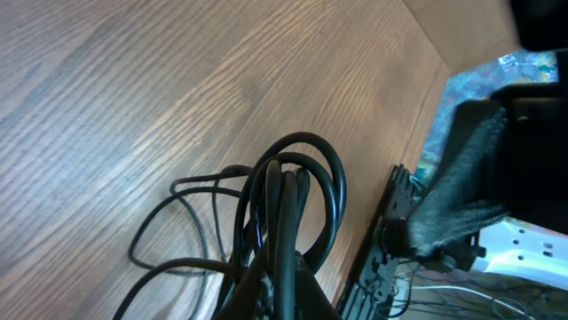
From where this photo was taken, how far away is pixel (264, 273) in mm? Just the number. 74
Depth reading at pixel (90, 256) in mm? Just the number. 289
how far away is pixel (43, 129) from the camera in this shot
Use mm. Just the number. 286
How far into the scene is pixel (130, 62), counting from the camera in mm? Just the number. 342
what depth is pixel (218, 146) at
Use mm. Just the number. 384
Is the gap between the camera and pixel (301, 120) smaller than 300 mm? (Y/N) N
